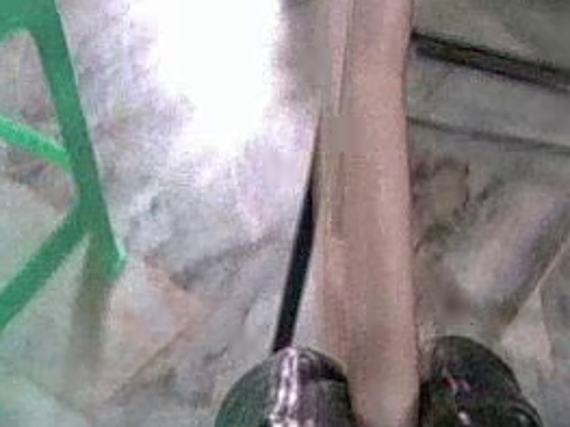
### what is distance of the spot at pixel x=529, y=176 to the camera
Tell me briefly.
125.2 cm from the camera.

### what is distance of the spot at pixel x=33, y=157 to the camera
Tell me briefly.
115.3 cm from the camera.

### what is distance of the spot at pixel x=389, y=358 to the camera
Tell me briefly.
7.8 cm from the camera.

